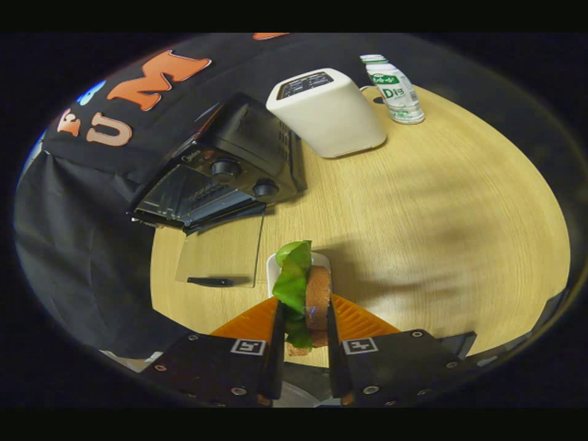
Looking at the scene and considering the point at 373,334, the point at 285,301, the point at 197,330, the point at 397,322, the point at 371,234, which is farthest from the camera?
the point at 197,330

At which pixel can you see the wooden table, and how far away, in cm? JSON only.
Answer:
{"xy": [429, 220], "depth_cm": 21.2}

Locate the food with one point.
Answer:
(304,294)

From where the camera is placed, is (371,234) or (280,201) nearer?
(371,234)

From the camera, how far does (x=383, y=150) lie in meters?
0.283

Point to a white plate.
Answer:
(272, 269)

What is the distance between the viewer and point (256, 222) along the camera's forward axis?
365mm

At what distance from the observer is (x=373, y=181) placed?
0.272 m

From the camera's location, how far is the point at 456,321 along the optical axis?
14.1cm

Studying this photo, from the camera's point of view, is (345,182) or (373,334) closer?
(373,334)

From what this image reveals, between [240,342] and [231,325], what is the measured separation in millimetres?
23

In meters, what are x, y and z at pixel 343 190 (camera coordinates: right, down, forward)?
(0.074, -0.053, 0.295)

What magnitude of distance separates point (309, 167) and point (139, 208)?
0.381 meters

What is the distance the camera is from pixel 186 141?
0.648ft

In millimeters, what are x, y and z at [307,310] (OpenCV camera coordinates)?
(8, 64, 112)

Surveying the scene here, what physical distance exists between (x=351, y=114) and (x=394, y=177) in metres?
0.120

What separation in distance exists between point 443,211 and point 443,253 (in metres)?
0.064

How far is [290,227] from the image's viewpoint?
320 millimetres

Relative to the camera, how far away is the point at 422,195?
0.227m

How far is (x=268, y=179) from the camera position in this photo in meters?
0.262
